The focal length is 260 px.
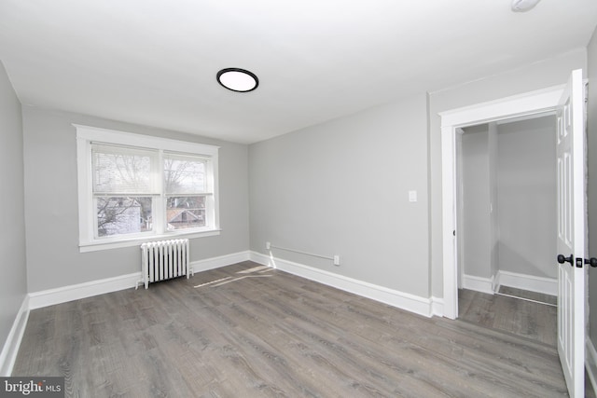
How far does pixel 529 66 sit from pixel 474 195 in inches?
66.2

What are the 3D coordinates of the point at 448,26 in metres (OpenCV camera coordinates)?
(0.98, -1.13, 1.67)

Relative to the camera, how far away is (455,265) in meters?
2.62

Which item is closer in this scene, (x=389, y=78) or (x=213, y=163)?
(x=389, y=78)

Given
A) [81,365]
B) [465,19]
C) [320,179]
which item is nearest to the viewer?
[465,19]

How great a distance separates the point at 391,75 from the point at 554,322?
2862 millimetres

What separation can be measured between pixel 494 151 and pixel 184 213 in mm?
4795

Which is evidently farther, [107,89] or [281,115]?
[281,115]

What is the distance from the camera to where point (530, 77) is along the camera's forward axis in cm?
217

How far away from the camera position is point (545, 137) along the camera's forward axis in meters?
3.34

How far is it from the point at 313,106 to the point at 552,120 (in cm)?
311

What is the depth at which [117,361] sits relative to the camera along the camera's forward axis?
2020 mm

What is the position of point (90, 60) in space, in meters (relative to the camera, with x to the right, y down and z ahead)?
(-1.63, -1.09, 2.02)

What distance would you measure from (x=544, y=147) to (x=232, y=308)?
174 inches

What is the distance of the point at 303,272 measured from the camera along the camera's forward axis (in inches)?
160

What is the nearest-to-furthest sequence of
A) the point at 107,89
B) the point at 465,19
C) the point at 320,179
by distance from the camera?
1. the point at 465,19
2. the point at 107,89
3. the point at 320,179

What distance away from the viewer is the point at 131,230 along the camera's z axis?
3.78 m

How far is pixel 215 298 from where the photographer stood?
3242mm

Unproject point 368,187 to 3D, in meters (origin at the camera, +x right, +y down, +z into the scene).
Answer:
(0.88, -0.14, 3.20)

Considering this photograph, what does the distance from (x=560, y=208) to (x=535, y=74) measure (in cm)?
114

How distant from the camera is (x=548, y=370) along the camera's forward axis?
184 centimetres

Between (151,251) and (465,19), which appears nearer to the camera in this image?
(465,19)

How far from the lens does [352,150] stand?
3381 millimetres
